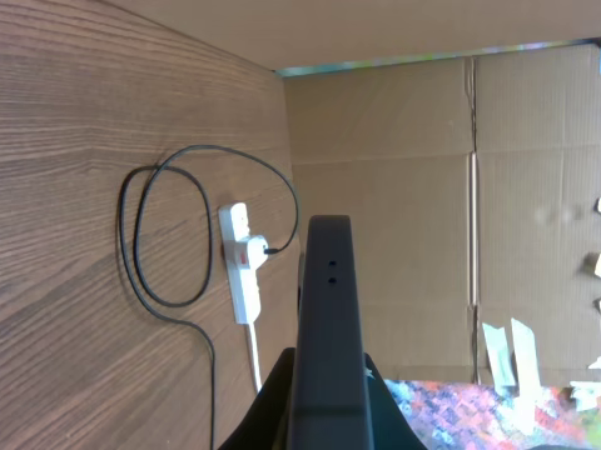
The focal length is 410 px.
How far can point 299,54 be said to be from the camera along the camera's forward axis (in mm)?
778

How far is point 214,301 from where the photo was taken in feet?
2.095

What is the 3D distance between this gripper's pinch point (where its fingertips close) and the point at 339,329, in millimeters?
17

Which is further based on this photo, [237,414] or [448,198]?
[448,198]

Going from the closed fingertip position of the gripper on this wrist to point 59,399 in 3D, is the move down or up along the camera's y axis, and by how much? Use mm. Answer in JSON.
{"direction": "down", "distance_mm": 121}

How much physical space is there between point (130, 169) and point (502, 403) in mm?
1052

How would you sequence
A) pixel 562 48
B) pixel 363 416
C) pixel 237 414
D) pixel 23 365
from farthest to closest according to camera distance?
pixel 562 48 > pixel 237 414 > pixel 23 365 > pixel 363 416

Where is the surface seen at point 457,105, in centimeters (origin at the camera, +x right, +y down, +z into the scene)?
(35.4, -26.9, 88.8)

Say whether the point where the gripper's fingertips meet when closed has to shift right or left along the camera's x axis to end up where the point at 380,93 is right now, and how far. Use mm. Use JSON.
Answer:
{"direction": "right", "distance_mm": 178}

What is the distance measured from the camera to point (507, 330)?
3.194 ft

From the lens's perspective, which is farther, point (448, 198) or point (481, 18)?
point (448, 198)

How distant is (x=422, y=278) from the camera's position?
3.277 ft

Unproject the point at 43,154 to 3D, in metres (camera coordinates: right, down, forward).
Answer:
(-0.222, -0.061, 0.369)

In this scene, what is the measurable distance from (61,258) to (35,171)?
0.079 m

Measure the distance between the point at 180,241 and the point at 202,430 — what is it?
274mm

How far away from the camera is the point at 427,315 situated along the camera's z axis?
1.017 meters

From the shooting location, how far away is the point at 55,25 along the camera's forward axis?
386 millimetres

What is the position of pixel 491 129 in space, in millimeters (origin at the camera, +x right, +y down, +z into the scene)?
(429, -216, 881)

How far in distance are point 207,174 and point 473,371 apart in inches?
33.25

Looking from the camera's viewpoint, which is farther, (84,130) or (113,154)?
(113,154)

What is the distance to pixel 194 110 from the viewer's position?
1.990ft

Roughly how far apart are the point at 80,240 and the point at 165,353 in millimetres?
190

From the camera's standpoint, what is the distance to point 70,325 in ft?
1.273

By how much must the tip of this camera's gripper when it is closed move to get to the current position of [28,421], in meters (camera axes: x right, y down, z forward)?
(-0.227, 0.127, 0.251)

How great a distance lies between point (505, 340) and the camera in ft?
3.217

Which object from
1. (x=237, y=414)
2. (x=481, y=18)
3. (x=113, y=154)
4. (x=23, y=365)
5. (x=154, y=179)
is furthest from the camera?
(x=237, y=414)

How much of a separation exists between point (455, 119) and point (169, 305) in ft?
2.361
